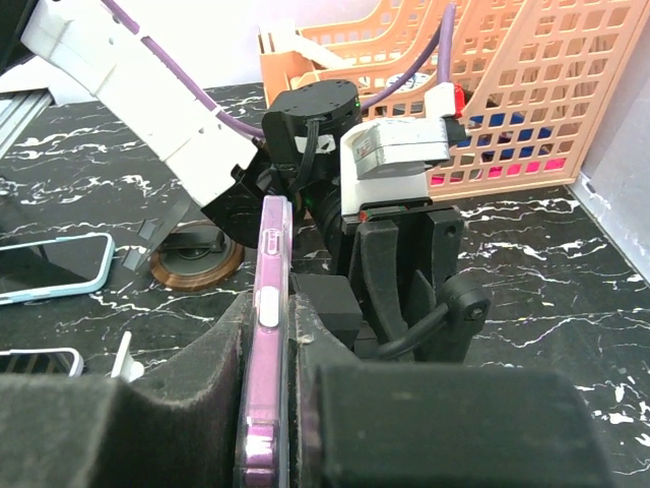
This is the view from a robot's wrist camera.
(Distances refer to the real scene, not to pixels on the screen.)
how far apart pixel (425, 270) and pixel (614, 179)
About 29.2 centimeters
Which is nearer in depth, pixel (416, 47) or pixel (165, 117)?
Pixel (165, 117)
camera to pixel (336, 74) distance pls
About 53.5 centimeters
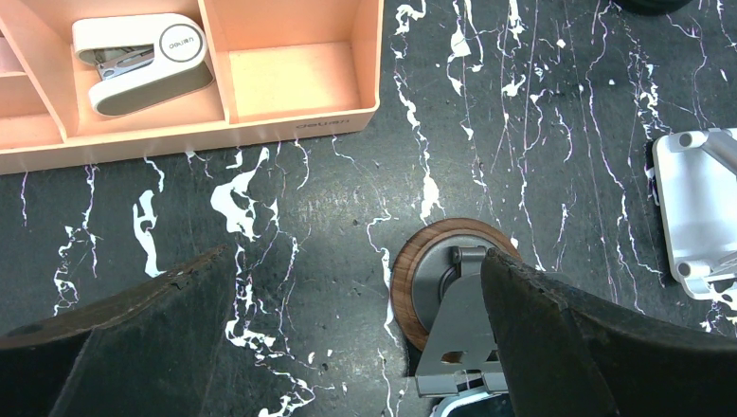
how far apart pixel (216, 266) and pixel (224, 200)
About 13.2 centimeters
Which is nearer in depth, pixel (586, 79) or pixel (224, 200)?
Pixel (224, 200)
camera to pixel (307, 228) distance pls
About 26.0 centimeters
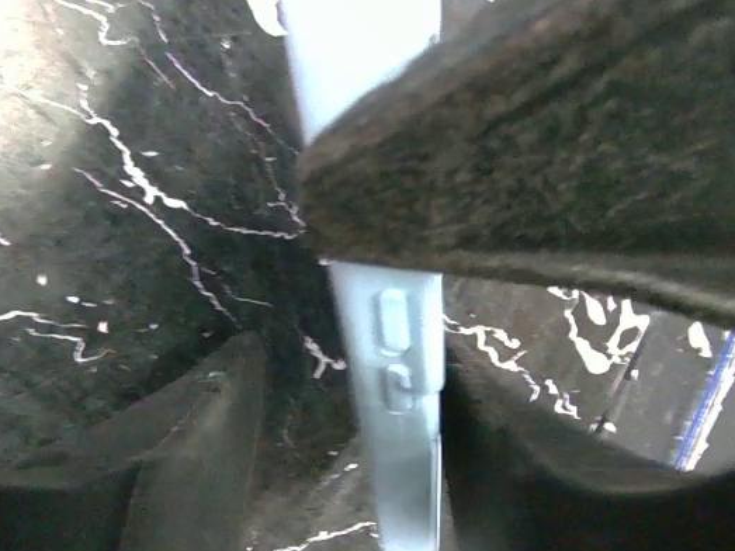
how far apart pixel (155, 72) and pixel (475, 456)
About 10.9 centimeters
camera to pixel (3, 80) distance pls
About 12.1 centimeters
